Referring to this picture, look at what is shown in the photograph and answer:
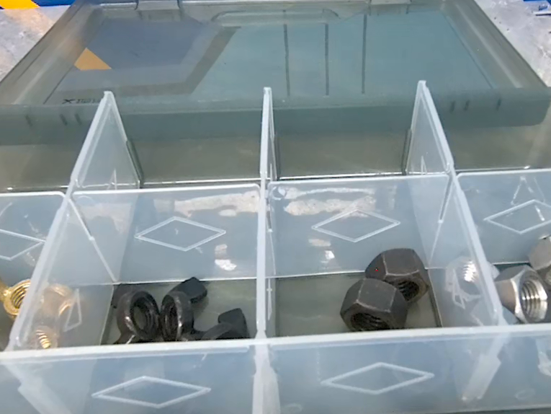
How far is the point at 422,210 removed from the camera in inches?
7.51

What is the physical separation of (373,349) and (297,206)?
0.067 m

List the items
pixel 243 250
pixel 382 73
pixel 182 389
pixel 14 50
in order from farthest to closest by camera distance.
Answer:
pixel 14 50
pixel 382 73
pixel 243 250
pixel 182 389

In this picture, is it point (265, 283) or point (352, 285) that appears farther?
point (352, 285)

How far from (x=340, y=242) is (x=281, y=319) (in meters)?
0.041

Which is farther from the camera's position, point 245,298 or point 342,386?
point 245,298

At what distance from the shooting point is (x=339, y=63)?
1.134ft

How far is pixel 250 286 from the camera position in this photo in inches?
8.87

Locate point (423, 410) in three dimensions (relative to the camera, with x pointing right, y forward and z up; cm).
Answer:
(5.5, 17.2, -7.0)

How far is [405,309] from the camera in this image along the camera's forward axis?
191 mm

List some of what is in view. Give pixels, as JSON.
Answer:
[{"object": "organizer box", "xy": [187, 107]}]

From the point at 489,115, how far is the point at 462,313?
0.112 m

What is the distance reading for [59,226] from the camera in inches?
7.09

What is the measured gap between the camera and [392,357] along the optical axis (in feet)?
0.478

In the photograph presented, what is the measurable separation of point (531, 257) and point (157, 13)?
33.1 centimetres

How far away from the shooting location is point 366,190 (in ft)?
0.605

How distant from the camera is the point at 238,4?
0.409 meters

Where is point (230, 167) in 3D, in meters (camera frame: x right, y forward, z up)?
(-0.023, 0.268, 0.019)
